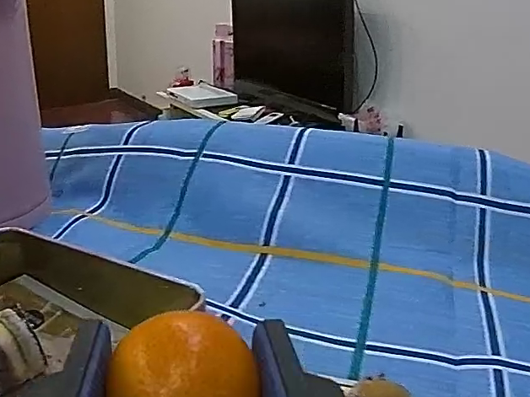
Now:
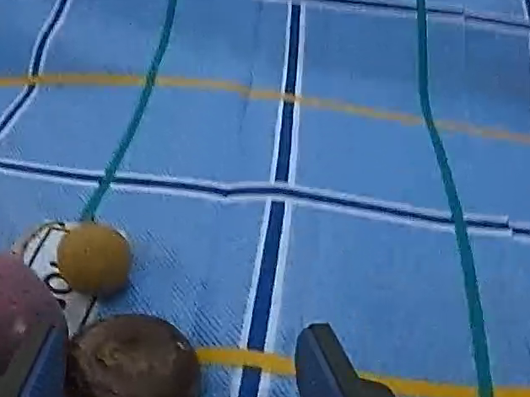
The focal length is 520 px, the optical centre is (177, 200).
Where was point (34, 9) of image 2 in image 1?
[259, 184]
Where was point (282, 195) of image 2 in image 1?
[499, 364]
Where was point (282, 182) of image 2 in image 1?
[497, 355]
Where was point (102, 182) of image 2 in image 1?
[356, 347]
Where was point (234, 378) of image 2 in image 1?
out of view
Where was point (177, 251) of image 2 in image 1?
out of view
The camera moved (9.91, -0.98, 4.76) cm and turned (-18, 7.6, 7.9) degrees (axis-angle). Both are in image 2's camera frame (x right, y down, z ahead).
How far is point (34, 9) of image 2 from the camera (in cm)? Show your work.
Same point in image 1: (259, 184)
Lens distortion: too large to triangulate
Estimated depth ≈ 33.4 cm
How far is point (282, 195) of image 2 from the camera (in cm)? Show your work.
Same point in image 1: (499, 364)
Lens distortion: too large to triangulate
Estimated depth ≈ 21.3 cm
